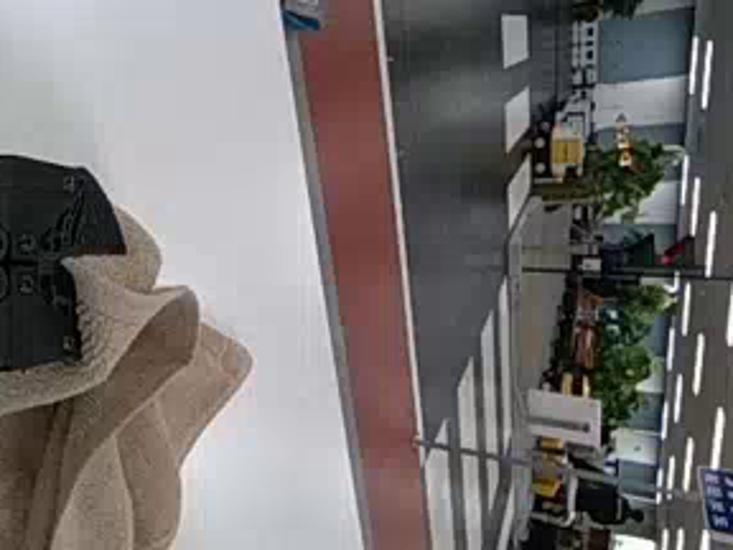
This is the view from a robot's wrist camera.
how far apart the point at [467, 390] and the point at [299, 108]
(in cm) 349.8 centimetres
How far from the camera would you say the point at [16, 128] is? (in cm) 27.6 centimetres
What is the depth value of the point at [299, 108]? (in cm) 210.6 centimetres
Camera distance of the point at [212, 446]? (in cm) 43.6 centimetres
